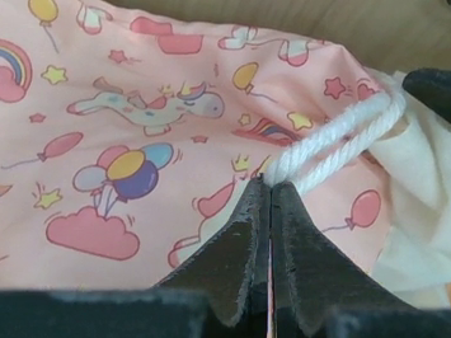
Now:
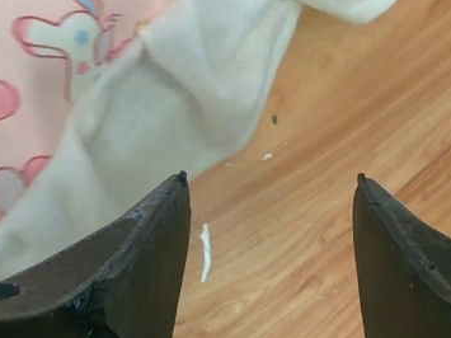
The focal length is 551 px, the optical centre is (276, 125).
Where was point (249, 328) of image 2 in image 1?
out of view
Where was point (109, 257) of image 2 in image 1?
on the gripper
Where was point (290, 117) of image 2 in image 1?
out of view
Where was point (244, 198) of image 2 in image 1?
out of view
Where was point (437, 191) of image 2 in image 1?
out of view
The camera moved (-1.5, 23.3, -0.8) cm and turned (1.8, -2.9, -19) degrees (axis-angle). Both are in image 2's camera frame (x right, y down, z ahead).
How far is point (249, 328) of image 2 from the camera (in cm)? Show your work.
Match in image 1: out of view, so can't triangulate
Depth by eye ≈ 31.9 cm
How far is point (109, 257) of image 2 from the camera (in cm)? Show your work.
Match in image 1: it moves with the camera, so can't triangulate
Depth by eye ≈ 9.0 cm
